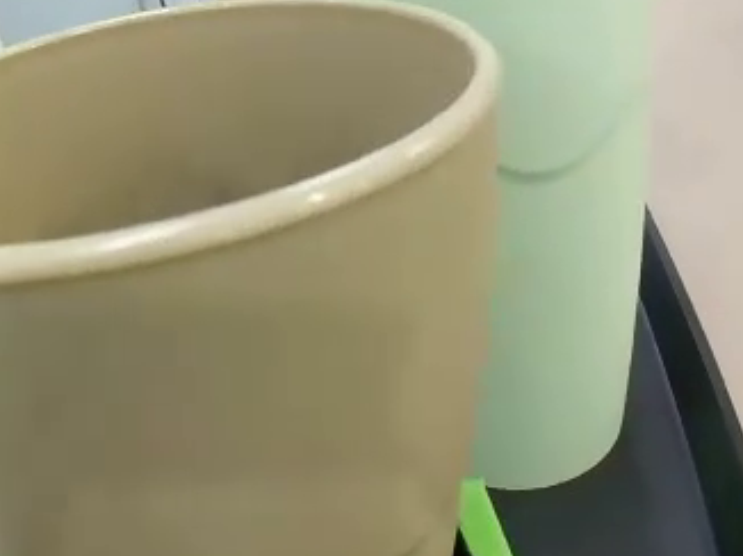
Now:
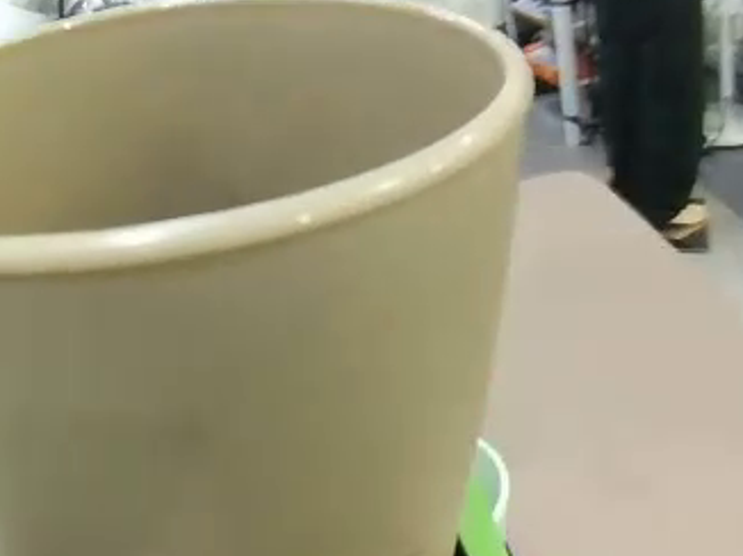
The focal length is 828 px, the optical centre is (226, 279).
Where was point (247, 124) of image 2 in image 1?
moved
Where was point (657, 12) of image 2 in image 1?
out of view
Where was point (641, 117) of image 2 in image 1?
out of view
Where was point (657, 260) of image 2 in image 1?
out of view
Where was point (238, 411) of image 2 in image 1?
moved
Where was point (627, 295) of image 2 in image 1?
out of view
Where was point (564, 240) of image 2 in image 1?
out of view
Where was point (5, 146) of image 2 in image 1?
moved
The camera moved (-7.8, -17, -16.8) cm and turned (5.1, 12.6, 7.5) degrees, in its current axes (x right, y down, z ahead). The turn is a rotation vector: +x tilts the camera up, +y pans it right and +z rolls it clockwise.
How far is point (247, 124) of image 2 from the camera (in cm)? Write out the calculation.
Match in image 1: it moved, so can't triangulate
Depth by eye ≈ 12.5 cm
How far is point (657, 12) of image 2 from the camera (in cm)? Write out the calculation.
Match in image 1: out of view, so can't triangulate
Depth by eye ≈ 190.6 cm
